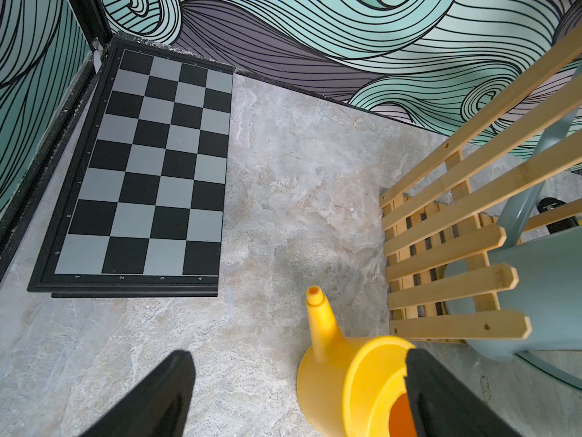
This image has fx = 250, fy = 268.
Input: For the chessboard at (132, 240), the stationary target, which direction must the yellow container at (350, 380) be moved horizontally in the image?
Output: left
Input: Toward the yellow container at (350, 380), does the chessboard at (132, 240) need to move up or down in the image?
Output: down
